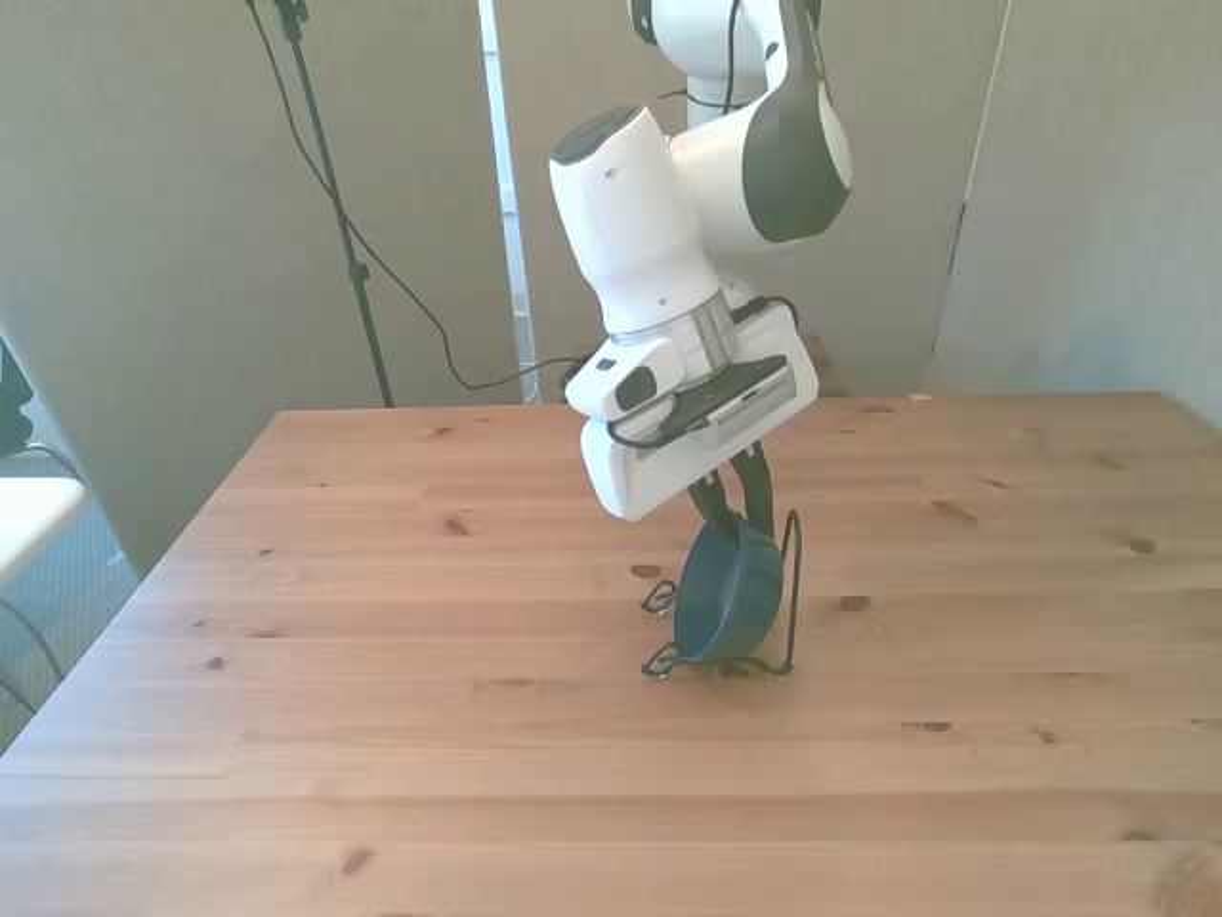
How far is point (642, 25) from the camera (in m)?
0.813
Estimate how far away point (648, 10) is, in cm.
79.1
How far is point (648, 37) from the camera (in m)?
0.827
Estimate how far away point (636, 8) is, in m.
0.798
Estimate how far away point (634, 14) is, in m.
0.807
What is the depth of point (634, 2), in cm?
79.6
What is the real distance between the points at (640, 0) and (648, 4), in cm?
1.0
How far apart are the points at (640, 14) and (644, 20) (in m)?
0.009
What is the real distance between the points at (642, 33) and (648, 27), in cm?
1.4
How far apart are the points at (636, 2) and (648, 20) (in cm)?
2.0
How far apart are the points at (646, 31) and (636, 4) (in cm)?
3.0
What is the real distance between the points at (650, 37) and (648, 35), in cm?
0.3
